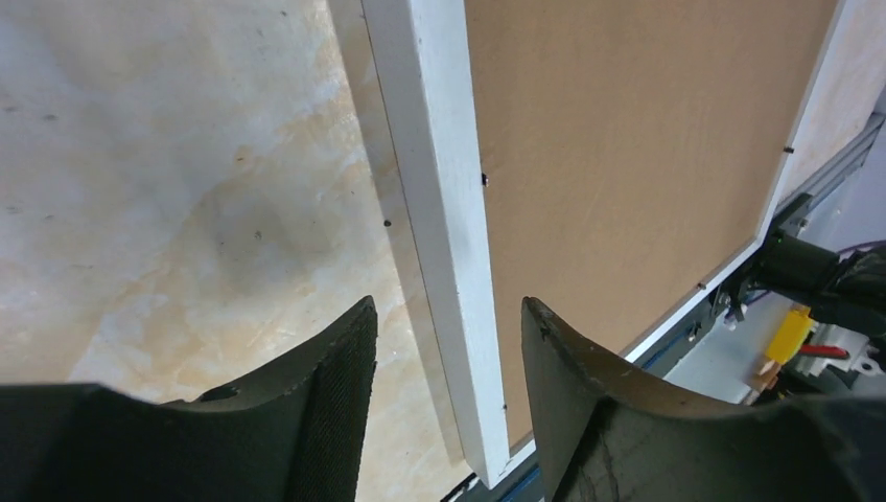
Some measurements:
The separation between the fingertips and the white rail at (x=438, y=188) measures 4.0 centimetres.
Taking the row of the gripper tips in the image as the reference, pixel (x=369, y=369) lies below it.
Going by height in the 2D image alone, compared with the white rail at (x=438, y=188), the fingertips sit lower.
